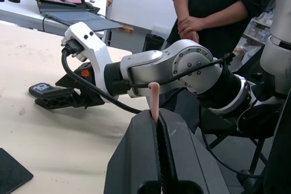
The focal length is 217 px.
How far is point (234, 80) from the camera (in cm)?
30.9
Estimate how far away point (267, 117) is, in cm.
30.5
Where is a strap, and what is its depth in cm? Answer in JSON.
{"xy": [154, 99], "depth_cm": 8.8}
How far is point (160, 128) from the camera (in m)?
0.081
